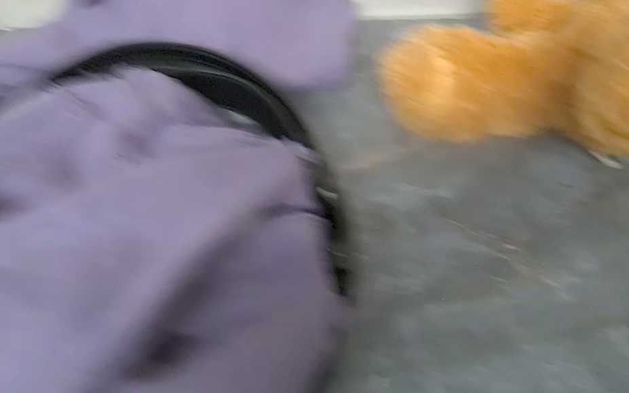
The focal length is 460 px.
How far back is pixel (270,14) relative to pixel (46,172), as seen by the camera?
[A] 9.8 centimetres [B] 4.7 centimetres [C] 42.3 centimetres [D] 20.4 centimetres

[A]

How much distance separates the camera from the purple trousers at (59,255)?
[A] 9.4 centimetres [B] 18.5 centimetres [C] 13.1 centimetres

[B]

Compute the norm of the vector from the purple trousers at (59,255) to pixel (46,172).
[A] 16.5 centimetres [B] 8.9 centimetres [C] 30.6 centimetres

[B]

What depth would a depth sensor at the camera report for pixel (408,91)?
[A] 57.8 centimetres [B] 29.0 centimetres

[B]

